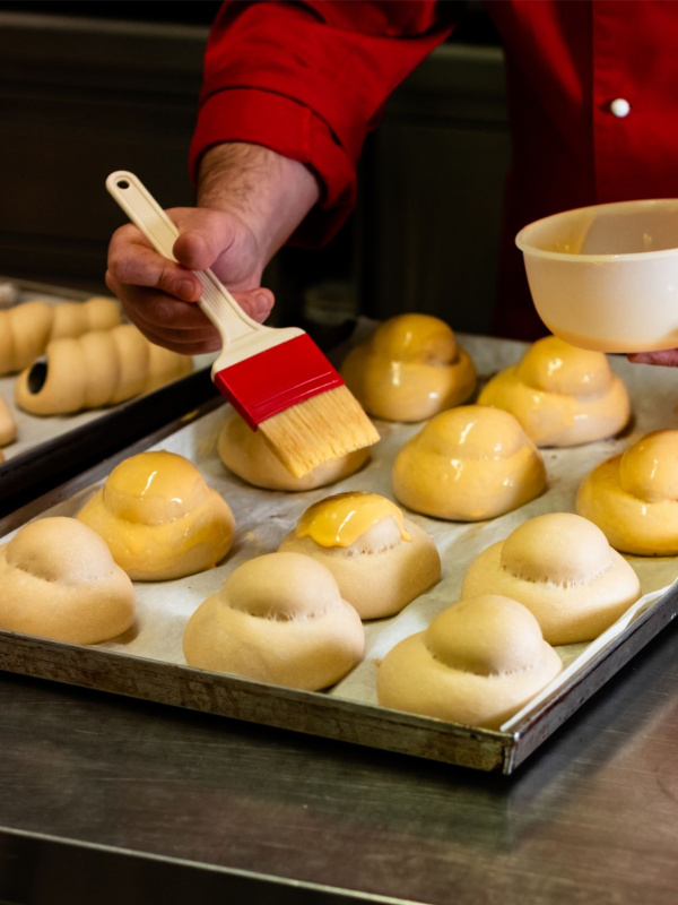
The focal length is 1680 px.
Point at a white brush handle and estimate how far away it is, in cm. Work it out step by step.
Pixel: (165, 244)
Endpoints: (113, 174), (246, 335)
Size in the image = sqrt((246 - 113)**2 + (335 - 174)**2) = 209 px
Physical size ~ 12.7 cm
Depth = focal length * physical size / size in the image = 1680 * 12.7 / 209 = 102.1 cm
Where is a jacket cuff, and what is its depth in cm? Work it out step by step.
Pixel: (286, 141)
Endpoints: (213, 94), (353, 207)
Size in the image = sqrt((353 - 213)**2 + (207 - 94)**2) = 180 px
Physical size ~ 12.4 cm
Depth = focal length * physical size / size in the image = 1680 * 12.4 / 180 = 115.7 cm
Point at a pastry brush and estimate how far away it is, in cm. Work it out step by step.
Pixel: (262, 361)
Endpoints: (111, 173), (341, 454)
Size in the image = sqrt((341 - 111)**2 + (454 - 173)**2) = 363 px
Physical size ~ 21.6 cm
Depth = focal length * physical size / size in the image = 1680 * 21.6 / 363 = 100.0 cm
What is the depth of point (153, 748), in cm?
83.3
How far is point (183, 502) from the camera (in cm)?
102.7
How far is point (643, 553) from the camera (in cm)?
101.0
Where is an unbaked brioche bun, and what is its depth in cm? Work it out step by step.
Pixel: (469, 664)
Endpoints: (376, 689), (548, 644)
Size in the image = sqrt((548 - 376)**2 + (689 - 644)**2) = 178 px
Physical size ~ 8.8 cm
Depth = focal length * physical size / size in the image = 1680 * 8.8 / 178 = 83.1 cm
